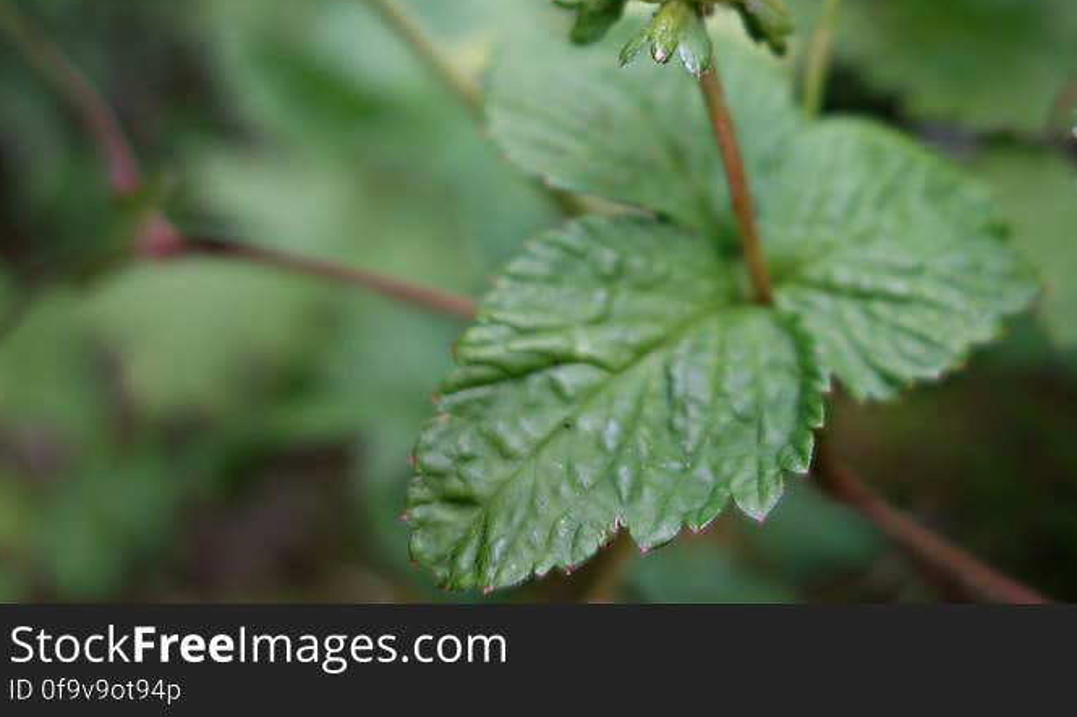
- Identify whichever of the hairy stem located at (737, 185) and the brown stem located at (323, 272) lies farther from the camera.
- The brown stem
